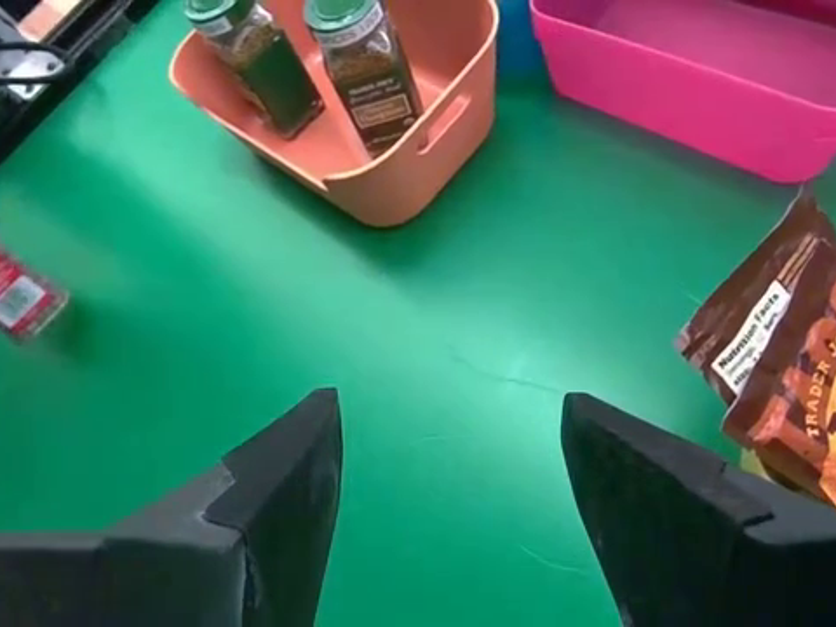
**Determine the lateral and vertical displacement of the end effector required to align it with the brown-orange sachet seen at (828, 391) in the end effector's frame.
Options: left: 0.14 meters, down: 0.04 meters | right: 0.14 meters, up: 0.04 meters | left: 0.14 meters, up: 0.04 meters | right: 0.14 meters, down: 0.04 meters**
right: 0.14 meters, down: 0.04 meters

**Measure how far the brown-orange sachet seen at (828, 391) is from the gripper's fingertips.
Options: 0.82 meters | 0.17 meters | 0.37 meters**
0.17 meters

